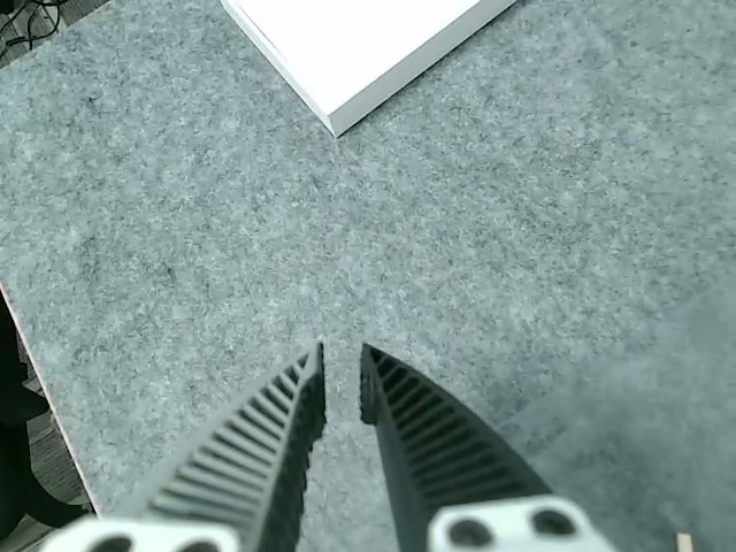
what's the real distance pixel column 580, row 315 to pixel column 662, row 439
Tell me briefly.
Approximately 2.2 in.
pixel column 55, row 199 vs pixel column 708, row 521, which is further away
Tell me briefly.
Pixel column 55, row 199 is further.
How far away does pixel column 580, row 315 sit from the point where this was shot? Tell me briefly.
Roughly 8.7 in from the viewpoint.
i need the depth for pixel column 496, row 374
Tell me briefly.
8.6 in from the camera.
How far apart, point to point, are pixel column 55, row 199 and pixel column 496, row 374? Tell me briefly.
Somewhere around 9.1 in.
